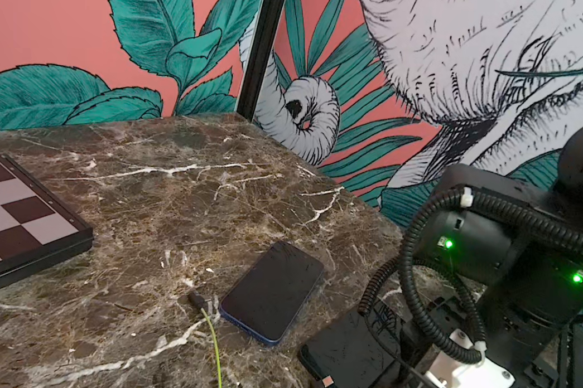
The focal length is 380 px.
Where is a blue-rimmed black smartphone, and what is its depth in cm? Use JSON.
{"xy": [263, 303], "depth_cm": 39.7}
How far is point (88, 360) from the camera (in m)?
0.295
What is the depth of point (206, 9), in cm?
68.0
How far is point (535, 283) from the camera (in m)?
0.265
